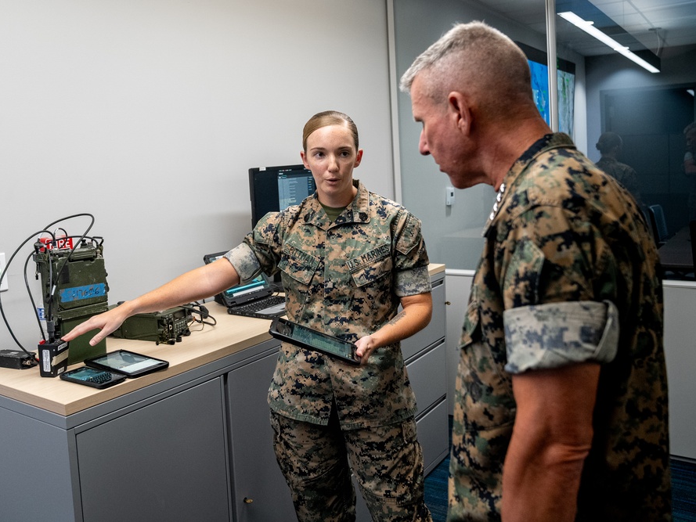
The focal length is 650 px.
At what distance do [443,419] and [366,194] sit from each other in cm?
162

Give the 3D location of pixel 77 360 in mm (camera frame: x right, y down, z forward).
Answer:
(-753, 276, 1796)

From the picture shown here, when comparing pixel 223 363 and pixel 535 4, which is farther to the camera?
pixel 535 4

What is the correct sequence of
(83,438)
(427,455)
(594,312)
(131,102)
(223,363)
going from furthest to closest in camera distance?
1. (427,455)
2. (131,102)
3. (223,363)
4. (83,438)
5. (594,312)

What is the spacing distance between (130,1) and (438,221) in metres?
2.03

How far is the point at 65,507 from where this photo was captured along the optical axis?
60.3 inches

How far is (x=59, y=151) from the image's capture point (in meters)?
2.08

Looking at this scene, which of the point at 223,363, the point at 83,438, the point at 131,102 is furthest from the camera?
the point at 131,102

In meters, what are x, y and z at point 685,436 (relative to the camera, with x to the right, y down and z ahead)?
(1.54, 0.80, 3.00)

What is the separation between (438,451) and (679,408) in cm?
111

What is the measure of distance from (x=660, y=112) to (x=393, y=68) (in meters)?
1.44

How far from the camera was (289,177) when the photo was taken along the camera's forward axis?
276 cm

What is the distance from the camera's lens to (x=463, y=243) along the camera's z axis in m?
3.63

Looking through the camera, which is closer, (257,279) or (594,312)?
(594,312)

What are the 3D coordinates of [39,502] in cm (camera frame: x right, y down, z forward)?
(-77, 60, 160)

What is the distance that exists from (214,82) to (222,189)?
0.44 meters

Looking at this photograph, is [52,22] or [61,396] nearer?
[61,396]

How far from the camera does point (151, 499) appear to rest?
1711mm

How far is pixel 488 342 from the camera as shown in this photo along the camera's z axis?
97 cm

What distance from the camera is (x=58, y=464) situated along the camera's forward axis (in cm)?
152

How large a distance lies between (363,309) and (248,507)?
77 cm

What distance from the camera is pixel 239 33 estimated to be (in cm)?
275

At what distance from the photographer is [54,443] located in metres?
1.52
